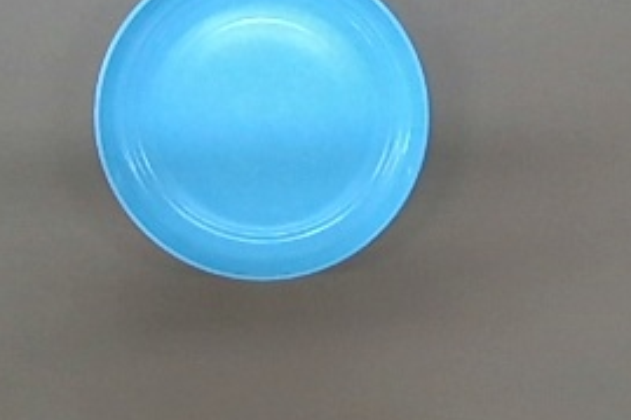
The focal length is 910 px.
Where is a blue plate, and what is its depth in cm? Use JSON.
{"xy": [259, 95], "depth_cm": 55.8}
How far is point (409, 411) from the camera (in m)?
0.605
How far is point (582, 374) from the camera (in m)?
0.606
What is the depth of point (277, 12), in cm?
54.9
